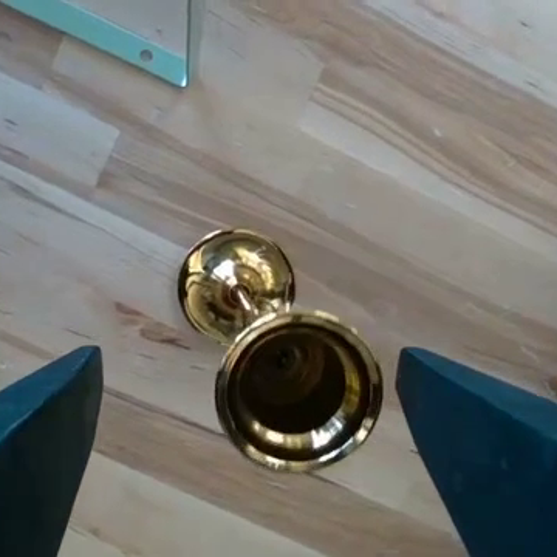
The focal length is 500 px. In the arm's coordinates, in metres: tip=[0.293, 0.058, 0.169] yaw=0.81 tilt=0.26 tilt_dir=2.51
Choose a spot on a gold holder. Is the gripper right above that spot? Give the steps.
Gold holder: pixel (296, 386)
Going straight down, the gripper lands at: (261, 363)
Gap right in the image ≈ 0.007 m
Gap up in the image ≈ -0.004 m
Image right, in the arm's axes = (cos(yaw), sin(yaw)) = (cos(0.81), sin(0.81)) = (0.689, 0.724)
Image up, in the arm's axes = (-sin(yaw), cos(yaw)) = (-0.724, 0.689)
Move = gap right × image right + gap up × image up = 0.007 × (0.689, 0.724) + (-0.004) × (-0.724, 0.689) = (0.008, 0.002) m
New position = tip + move = (0.293, 0.058) + (0.008, 0.002) = (0.301, 0.060) m
Length of the move = √(0.008² + 0.002²) = 0.008 m
Lined up (within 0.02 m)? 0.008 < 0.02, so yes
